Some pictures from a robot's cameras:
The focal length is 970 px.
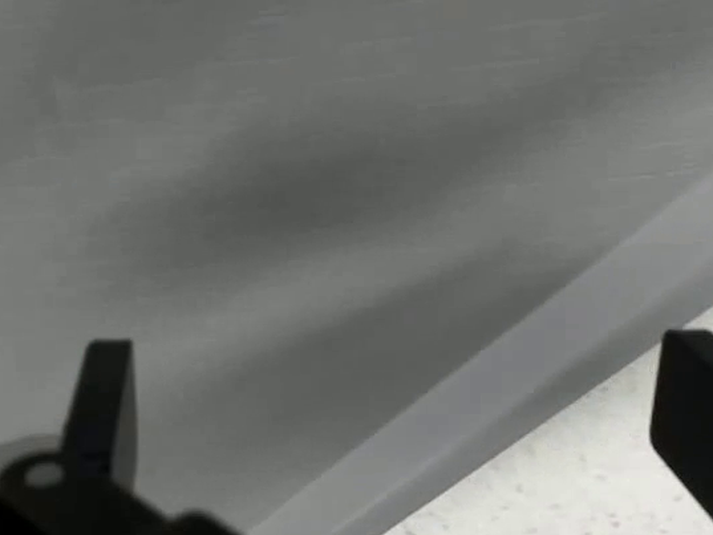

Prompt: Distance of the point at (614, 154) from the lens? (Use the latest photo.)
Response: It's roughly 23.6 centimetres from the lens.

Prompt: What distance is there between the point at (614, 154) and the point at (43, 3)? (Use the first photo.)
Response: Straight line: 13.4 centimetres.

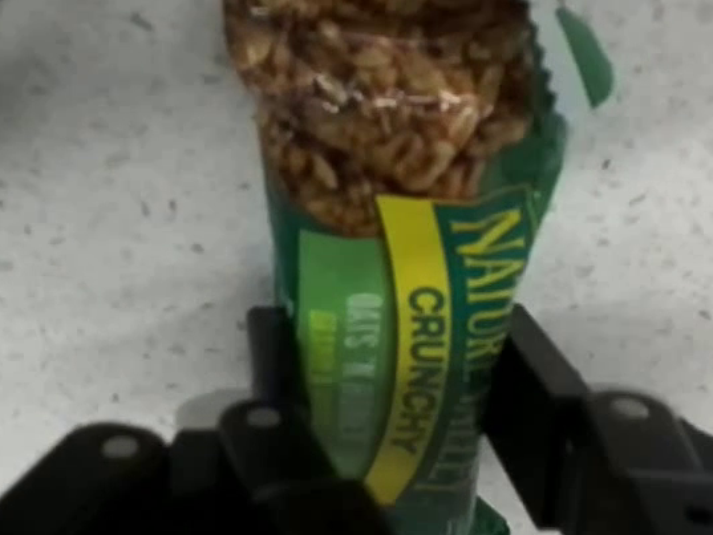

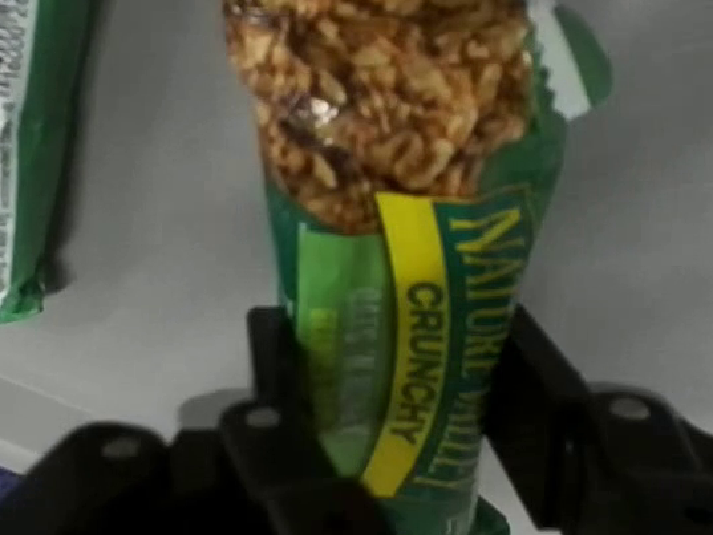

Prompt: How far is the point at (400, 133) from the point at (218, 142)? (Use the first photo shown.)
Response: approx 4.2 centimetres

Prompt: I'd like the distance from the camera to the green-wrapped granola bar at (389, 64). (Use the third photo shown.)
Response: 12.5 centimetres, roughly.

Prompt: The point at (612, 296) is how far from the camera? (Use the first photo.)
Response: Depth: 25.3 centimetres.

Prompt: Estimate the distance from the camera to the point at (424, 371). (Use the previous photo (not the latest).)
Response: Roughly 14.9 centimetres.

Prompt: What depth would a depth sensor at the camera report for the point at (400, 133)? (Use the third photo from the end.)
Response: I'd say 22.9 centimetres.

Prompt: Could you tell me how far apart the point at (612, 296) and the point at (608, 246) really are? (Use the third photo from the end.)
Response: About 1.3 centimetres, straight-line.

